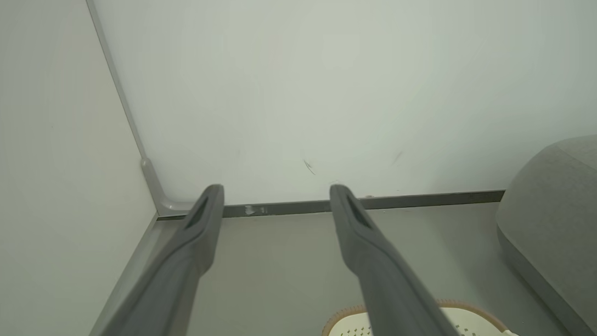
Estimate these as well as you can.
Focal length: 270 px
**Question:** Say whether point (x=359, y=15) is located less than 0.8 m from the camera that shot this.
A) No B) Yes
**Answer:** B

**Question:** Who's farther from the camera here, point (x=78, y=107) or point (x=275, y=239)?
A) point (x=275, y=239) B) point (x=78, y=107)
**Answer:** A

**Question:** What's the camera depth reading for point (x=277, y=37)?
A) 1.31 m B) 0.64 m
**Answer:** B

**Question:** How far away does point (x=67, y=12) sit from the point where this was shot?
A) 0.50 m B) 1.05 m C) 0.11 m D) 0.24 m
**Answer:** A

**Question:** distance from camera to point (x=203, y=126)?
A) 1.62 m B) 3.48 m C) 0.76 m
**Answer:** C

